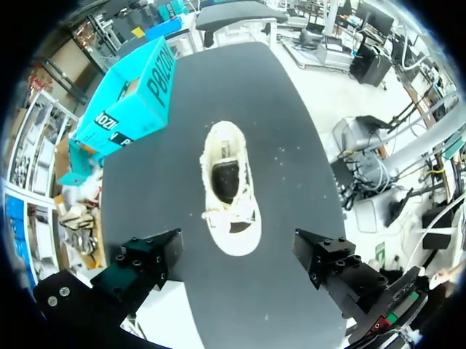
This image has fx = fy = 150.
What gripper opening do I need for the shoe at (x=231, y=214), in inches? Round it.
3 inches wide.
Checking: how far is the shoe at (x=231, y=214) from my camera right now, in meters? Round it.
Depth: 0.23 meters.
